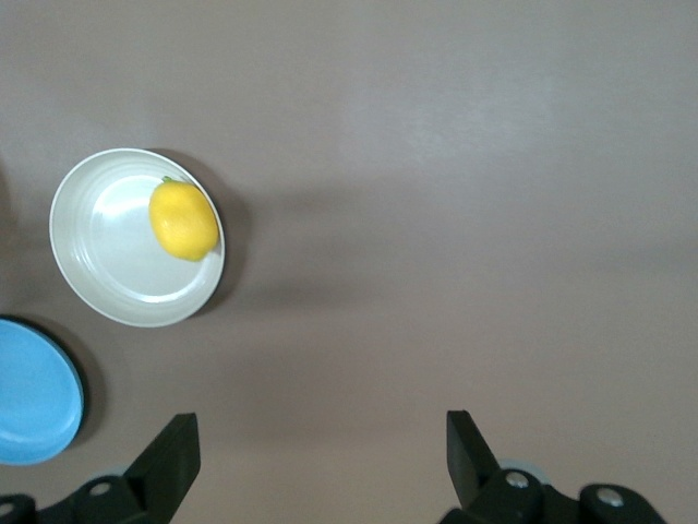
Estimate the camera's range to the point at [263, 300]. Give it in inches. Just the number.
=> 19.1
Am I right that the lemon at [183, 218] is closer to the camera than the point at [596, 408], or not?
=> yes
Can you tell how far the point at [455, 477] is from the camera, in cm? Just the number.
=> 13.7
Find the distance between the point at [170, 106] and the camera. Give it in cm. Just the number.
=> 44.6
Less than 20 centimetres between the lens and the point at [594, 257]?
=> no
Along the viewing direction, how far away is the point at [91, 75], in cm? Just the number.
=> 44.4
